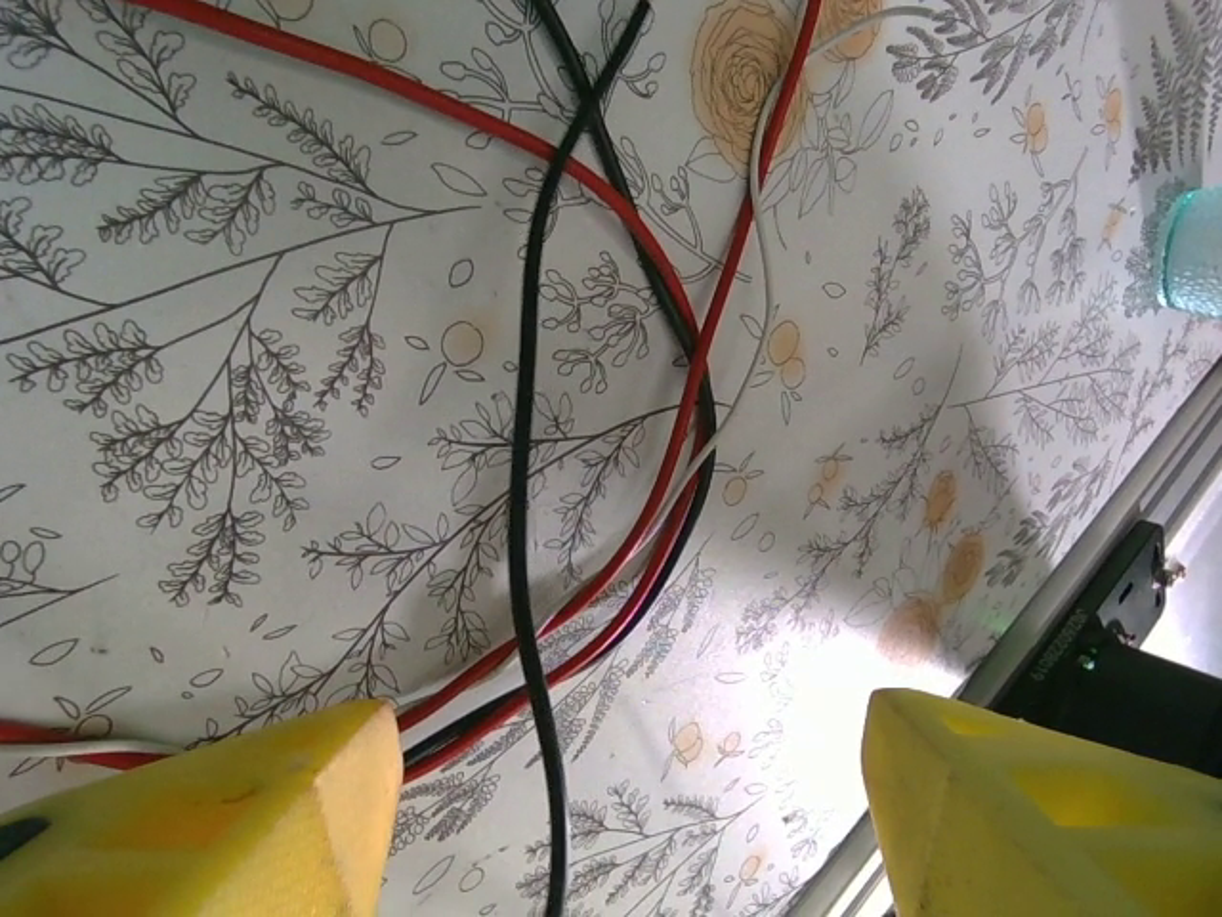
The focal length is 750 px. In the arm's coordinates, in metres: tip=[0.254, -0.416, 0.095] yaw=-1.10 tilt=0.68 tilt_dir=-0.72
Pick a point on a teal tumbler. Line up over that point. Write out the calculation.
Teal tumbler: pixel (1190, 237)
Going straight down, the gripper lands at: (408, 568)
Error right in the image: about 0.349 m
Error up in the image: about 0.074 m
Image right, in the arm's axes = (cos(yaw), sin(yaw)) = (cos(-1.10), sin(-1.10)) = (0.454, -0.891)
Image up, in the arm's axes = (-sin(yaw), cos(yaw)) = (0.891, 0.454)
Move = error right * image right + error up * image up = 0.349 * (0.454, -0.891) + 0.074 * (0.891, 0.454) = (0.224, -0.277) m
New position = tip + move = (0.254, -0.416) + (0.224, -0.277) = (0.478, -0.693) m
Distance to move = sqrt(0.224^2 + (-0.277)^2) = 0.356 m
Already lined up (within 0.02 m)? 0.356 >= 0.02, so no
